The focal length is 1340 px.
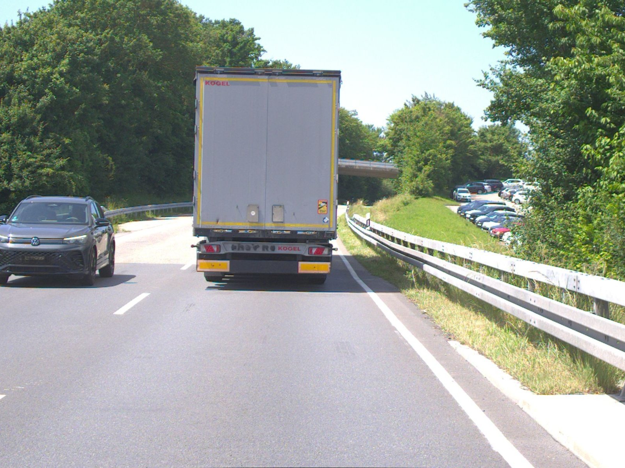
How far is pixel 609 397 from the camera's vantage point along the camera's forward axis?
1004 cm

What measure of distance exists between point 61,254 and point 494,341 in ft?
43.3

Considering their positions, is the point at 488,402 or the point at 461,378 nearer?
the point at 488,402

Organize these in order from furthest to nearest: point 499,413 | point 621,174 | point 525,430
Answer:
point 621,174 > point 499,413 > point 525,430

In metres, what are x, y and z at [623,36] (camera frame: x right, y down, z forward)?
(6.28, -3.97, 27.03)

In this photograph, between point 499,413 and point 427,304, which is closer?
point 499,413

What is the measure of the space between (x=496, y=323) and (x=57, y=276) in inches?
483

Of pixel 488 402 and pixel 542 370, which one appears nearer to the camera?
pixel 488 402

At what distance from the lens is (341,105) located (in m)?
22.8

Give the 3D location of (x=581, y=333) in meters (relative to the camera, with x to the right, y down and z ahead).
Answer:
(2.15, 0.79, 10.75)

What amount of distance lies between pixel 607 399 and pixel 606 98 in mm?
17665

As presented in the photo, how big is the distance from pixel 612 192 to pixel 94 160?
5240 cm

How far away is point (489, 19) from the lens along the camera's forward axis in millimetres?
32676

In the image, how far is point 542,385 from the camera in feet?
34.3

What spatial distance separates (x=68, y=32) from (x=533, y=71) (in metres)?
46.0

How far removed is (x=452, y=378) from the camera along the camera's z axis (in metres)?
11.8

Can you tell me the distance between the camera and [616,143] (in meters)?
26.4

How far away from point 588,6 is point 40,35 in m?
51.2

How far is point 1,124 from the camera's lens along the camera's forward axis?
234 ft

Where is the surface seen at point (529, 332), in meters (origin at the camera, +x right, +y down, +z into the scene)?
(2.30, 1.03, 14.17)

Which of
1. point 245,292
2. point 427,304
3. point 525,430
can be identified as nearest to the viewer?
point 525,430

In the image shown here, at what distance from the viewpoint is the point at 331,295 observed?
22533mm

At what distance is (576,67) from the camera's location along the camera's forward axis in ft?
86.8
